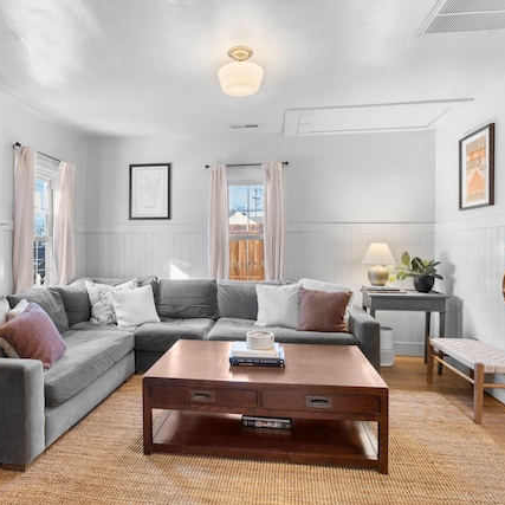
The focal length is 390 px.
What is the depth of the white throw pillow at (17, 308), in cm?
259.0
